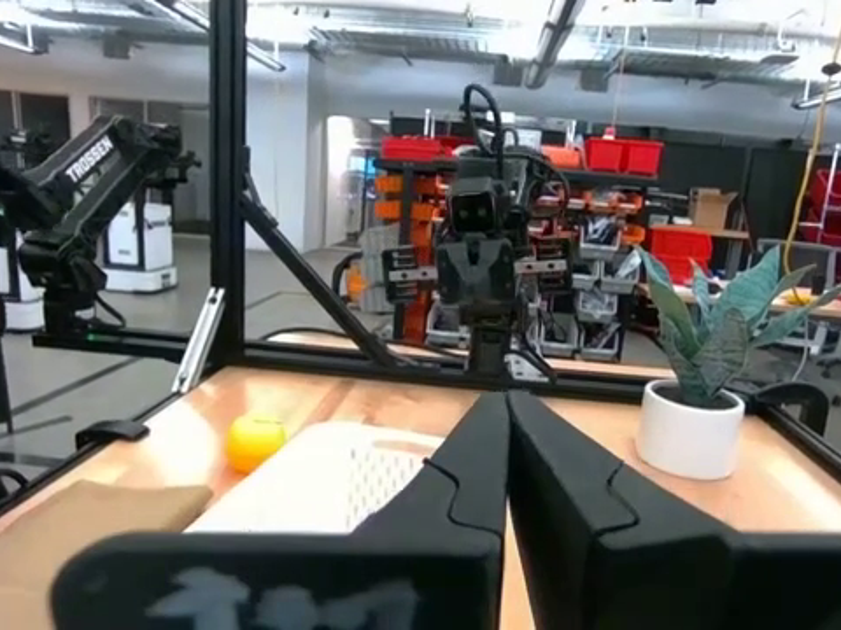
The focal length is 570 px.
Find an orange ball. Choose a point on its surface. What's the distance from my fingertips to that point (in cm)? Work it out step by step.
Where the fingertips would meet: pixel (502, 413), depth: about 10.9 cm
Orange ball: pixel (256, 434), depth: about 49.4 cm
Forward = object depth - fingertip depth = 49.4 - 10.9 = 38.5 cm
Right of the fingertips: about -17.8 cm
Down from the fingertips: about 8.5 cm
Total distance = sqrt(forward^2 + right^2 + down^2) = sqrt(38.5^2 + (-17.8)^2 + 8.5^2) = 43.3 cm
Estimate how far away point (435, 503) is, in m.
0.062
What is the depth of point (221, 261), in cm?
74.5
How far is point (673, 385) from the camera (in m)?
0.609
